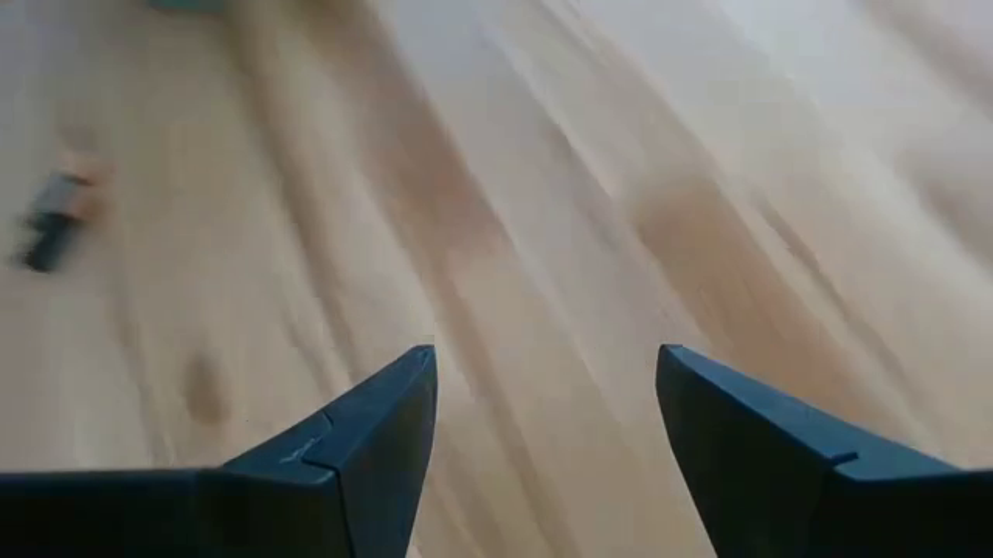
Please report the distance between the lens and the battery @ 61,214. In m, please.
0.255 meters
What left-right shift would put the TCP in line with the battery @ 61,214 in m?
Left by 0.239 meters
